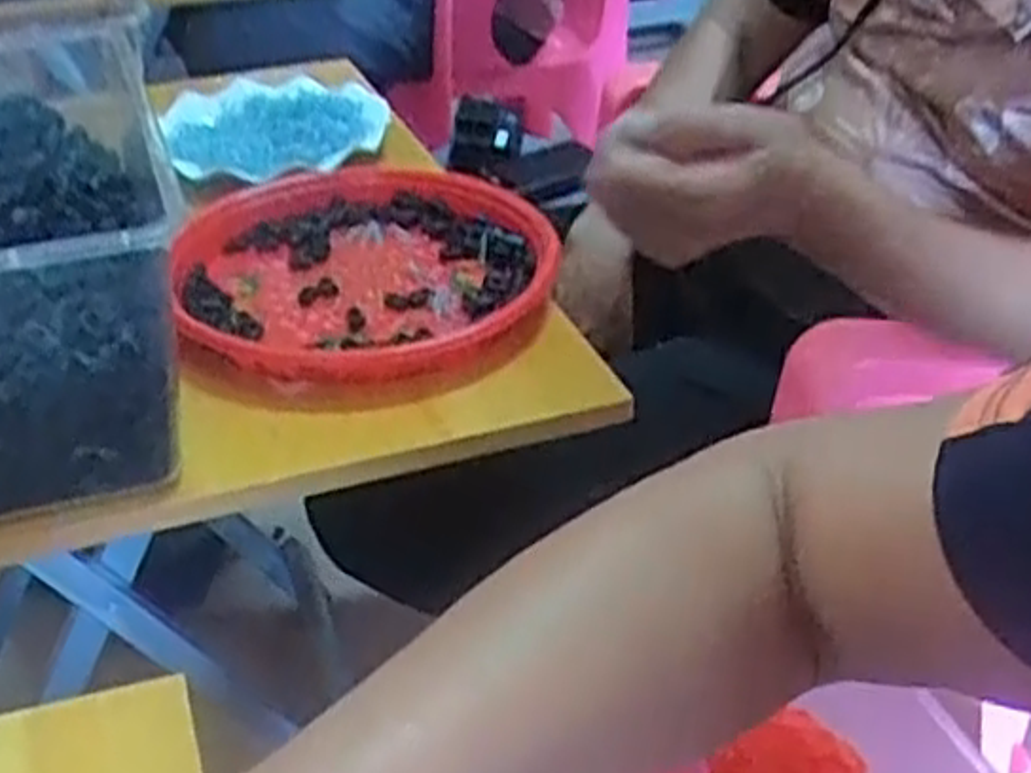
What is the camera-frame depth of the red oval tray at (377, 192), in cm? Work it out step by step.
Edge pixels: (170, 268), (557, 268)
True size parallel to the image plane ≈ 24.6 cm
Apparent size = 557 − 170 = 387 px
Focal length ≈ 1210 px
Depth = focal length × true size ÷ apparent size = 1210 × 24.6 ÷ 387 = 76.9 cm
